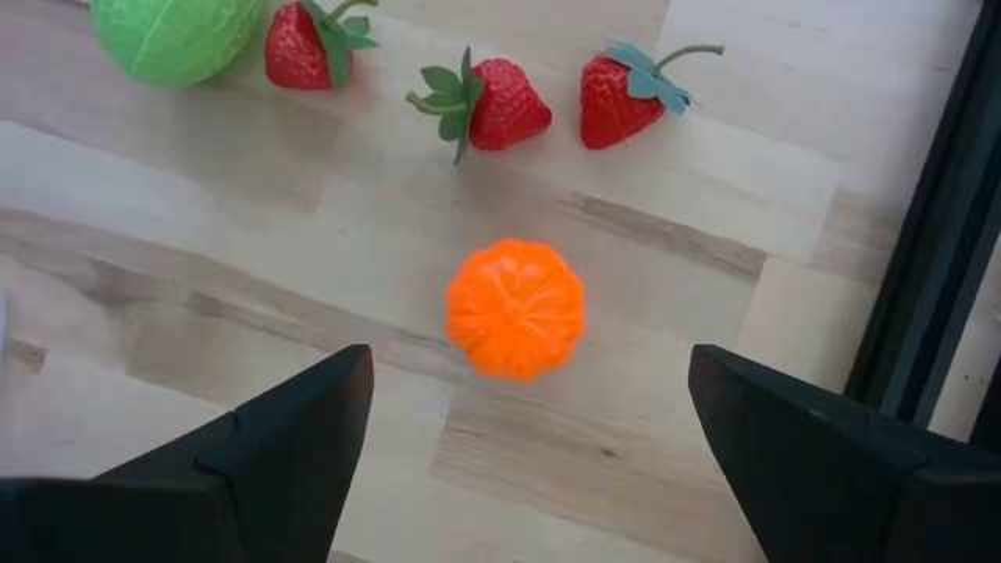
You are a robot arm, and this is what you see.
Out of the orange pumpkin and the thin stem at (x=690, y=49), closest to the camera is the orange pumpkin.
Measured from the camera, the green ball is 17 cm away.
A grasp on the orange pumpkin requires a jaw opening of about 5 cm.
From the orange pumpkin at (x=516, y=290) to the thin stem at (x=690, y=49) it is 12 cm.
